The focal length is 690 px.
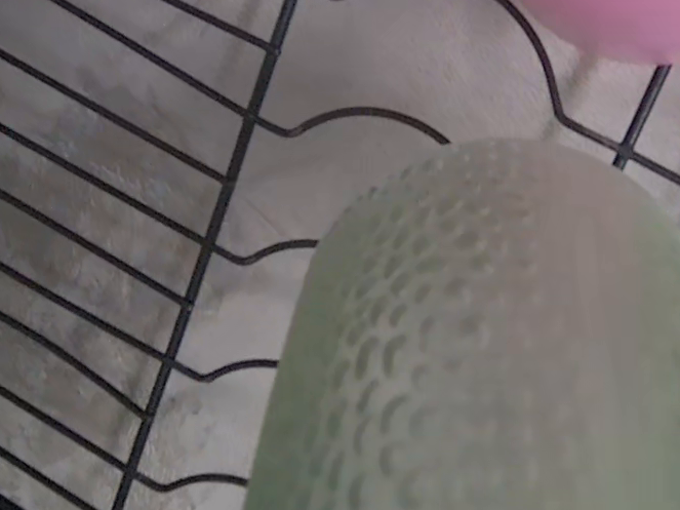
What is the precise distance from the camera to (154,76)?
209 millimetres

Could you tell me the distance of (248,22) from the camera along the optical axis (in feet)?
0.62

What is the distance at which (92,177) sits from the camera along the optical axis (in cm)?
22.4

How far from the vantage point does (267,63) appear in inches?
7.33

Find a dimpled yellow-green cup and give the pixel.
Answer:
(504, 435)

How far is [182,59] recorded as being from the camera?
20.2 centimetres

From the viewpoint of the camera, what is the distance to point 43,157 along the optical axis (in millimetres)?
226
